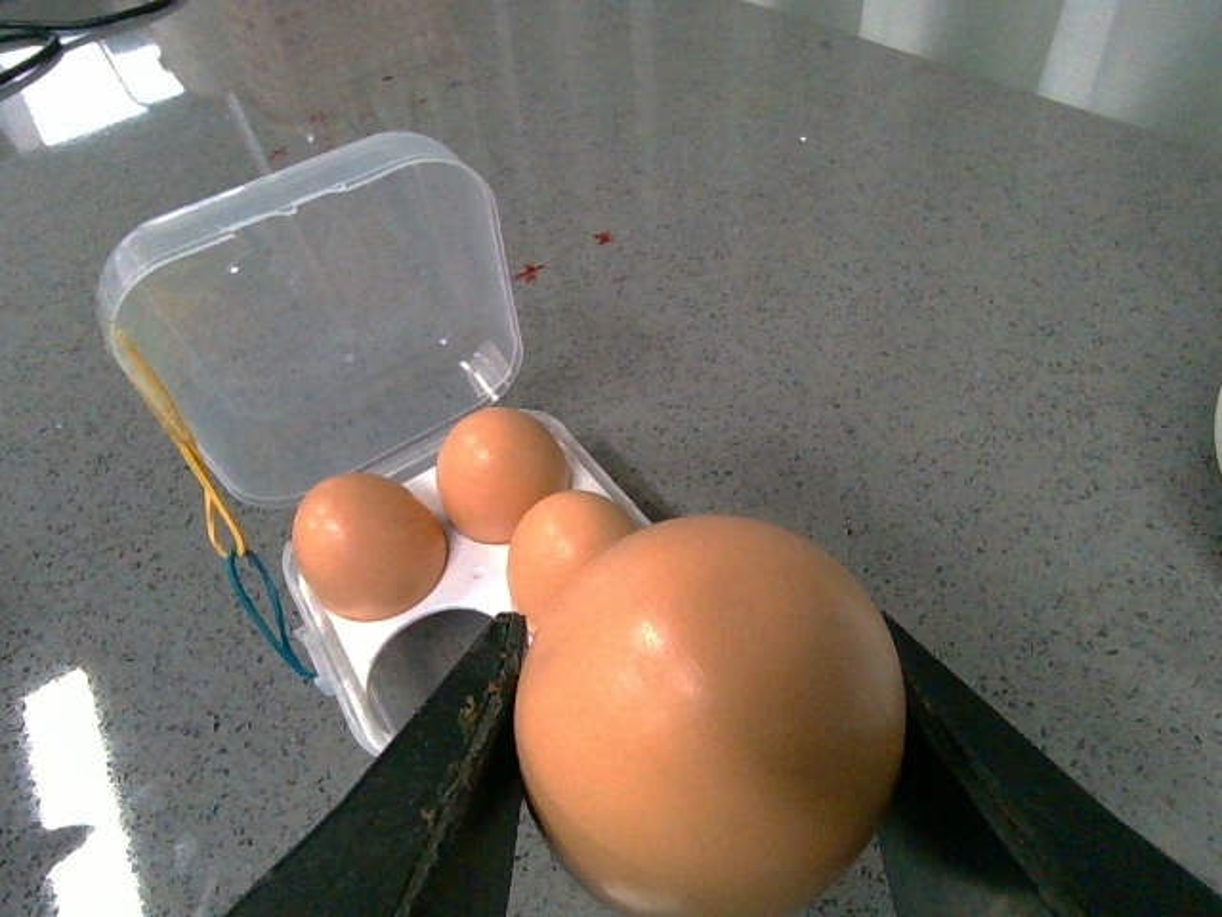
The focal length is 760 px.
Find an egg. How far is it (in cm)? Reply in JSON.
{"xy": [707, 717], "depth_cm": 6.9}
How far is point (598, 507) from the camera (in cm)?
21.0
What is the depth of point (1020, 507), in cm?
26.3
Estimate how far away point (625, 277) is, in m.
0.388
